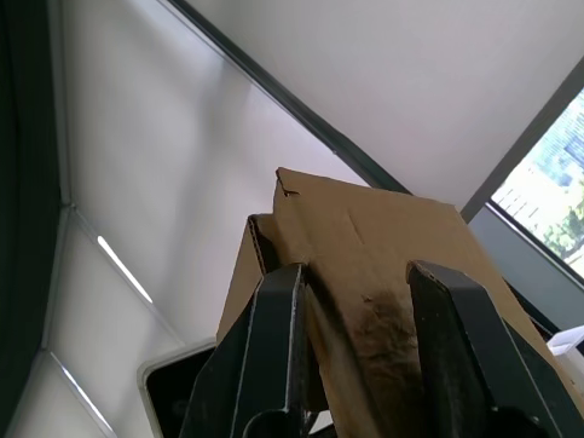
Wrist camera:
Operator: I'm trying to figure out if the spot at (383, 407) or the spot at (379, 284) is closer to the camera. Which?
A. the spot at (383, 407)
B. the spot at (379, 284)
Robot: A
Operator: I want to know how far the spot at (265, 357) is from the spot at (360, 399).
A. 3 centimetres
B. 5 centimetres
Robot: A
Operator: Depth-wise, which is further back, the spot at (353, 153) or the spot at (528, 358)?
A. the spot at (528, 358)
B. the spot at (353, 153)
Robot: B
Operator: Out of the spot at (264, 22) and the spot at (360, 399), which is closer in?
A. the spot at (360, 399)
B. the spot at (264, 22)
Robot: A
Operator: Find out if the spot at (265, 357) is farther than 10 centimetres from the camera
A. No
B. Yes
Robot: A
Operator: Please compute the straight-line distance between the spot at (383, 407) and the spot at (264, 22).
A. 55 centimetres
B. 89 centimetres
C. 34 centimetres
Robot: B
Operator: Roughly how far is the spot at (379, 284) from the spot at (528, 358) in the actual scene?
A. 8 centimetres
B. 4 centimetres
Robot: B
